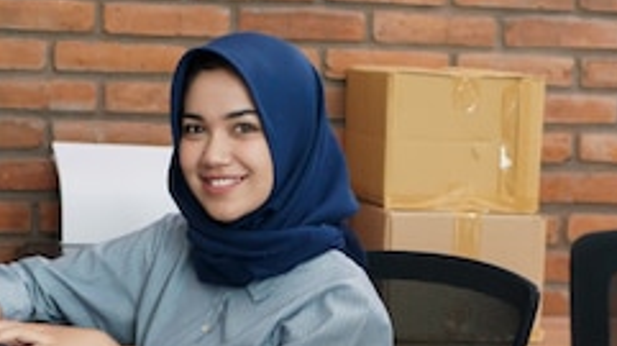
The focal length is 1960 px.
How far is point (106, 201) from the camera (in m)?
3.512
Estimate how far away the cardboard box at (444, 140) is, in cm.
347.1
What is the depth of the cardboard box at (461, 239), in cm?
343.9
